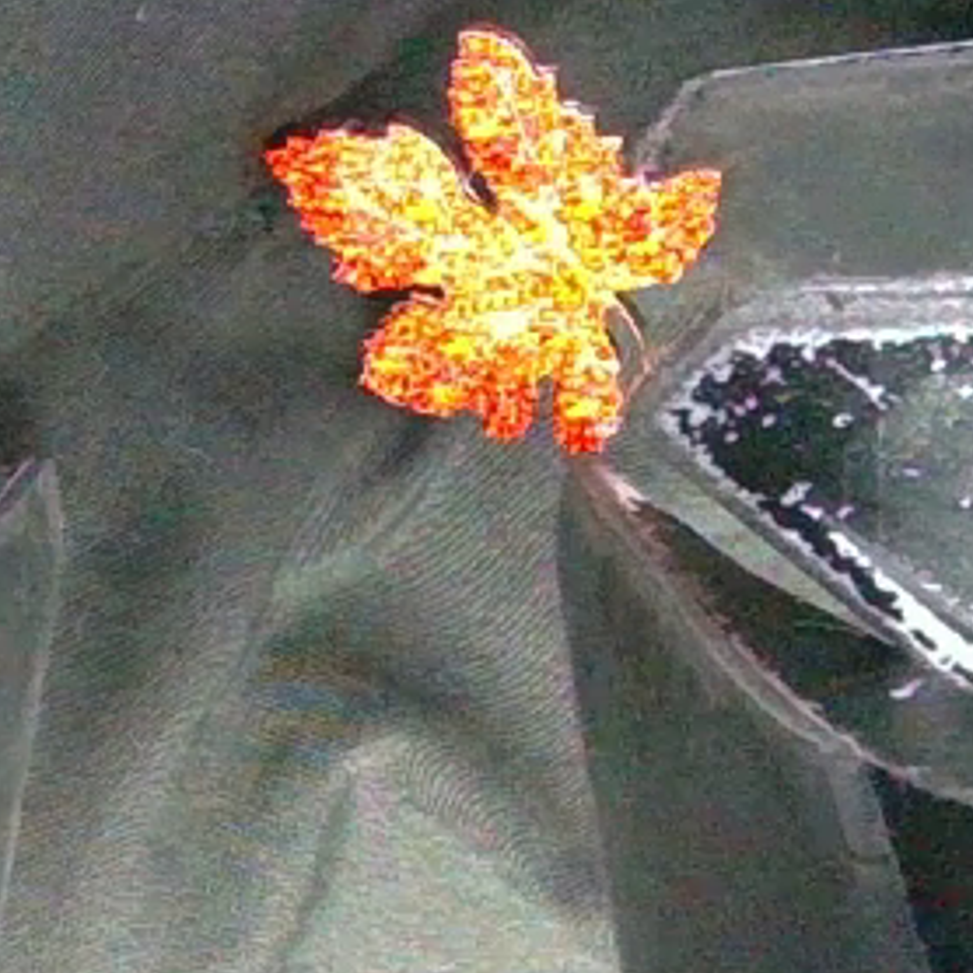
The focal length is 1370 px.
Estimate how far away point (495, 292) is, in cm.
14.2
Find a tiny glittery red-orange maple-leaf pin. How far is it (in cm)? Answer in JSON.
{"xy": [502, 239], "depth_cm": 14.1}
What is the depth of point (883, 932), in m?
0.07
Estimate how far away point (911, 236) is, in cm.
12.6
